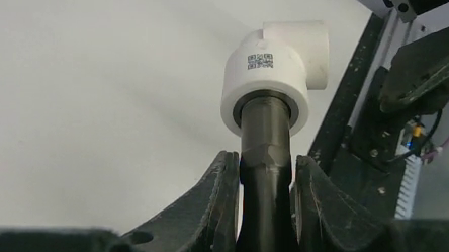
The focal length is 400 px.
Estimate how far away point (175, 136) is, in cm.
44.5
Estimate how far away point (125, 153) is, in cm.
40.9
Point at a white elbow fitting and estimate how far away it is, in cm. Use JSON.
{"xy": [282, 58], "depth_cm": 16.7}
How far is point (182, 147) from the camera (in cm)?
44.1
